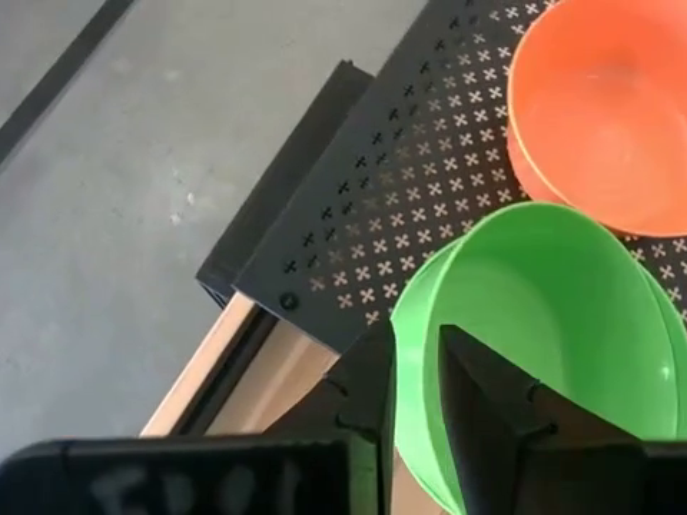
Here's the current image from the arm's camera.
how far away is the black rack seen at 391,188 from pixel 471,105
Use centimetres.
6.3
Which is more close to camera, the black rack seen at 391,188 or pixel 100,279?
black rack seen at 391,188
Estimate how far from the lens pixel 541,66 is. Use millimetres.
219
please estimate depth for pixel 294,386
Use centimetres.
37.4
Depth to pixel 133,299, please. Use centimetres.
132.1
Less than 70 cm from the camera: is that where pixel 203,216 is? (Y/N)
N
